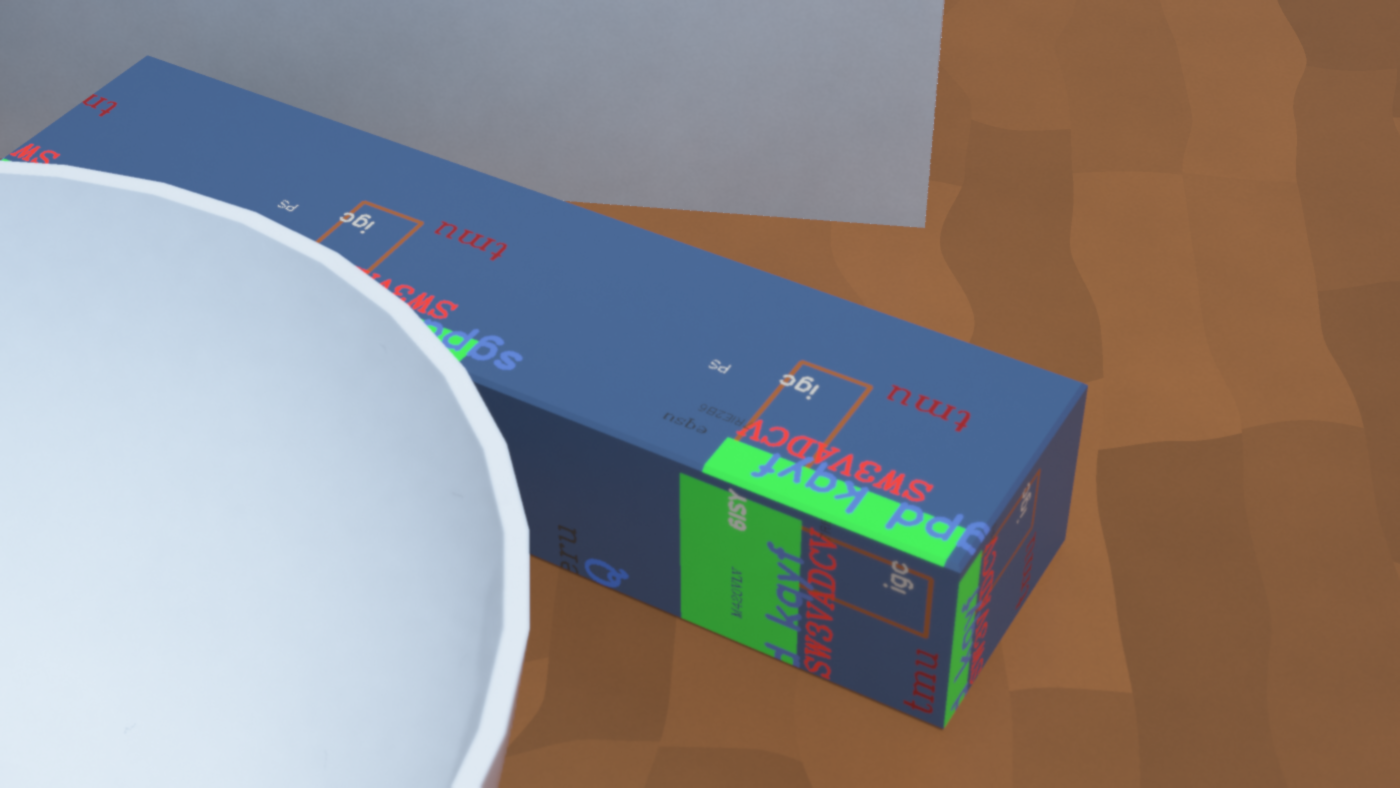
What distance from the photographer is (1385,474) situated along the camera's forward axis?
0.40 m

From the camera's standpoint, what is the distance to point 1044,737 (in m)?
0.35

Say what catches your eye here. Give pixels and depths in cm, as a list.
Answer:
- box [667, 394]: 35.9 cm

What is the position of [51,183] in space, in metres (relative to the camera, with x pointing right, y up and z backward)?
(-0.098, 0.032, -0.336)

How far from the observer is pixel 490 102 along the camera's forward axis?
0.45m

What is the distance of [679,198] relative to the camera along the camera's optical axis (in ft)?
1.50

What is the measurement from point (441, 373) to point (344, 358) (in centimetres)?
2.8

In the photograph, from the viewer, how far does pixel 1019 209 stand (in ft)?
1.50

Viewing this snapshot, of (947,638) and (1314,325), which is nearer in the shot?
(947,638)

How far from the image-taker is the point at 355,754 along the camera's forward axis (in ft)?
1.05

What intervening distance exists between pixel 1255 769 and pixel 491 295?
0.15 meters

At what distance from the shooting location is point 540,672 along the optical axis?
36.3cm

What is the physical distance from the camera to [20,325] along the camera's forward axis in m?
0.35

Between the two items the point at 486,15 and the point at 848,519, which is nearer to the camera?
the point at 848,519

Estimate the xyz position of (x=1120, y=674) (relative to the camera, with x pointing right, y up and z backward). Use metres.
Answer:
(0.068, -0.046, -0.363)

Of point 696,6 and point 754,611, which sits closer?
point 754,611

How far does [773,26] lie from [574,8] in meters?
0.04

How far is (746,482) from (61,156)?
0.15m
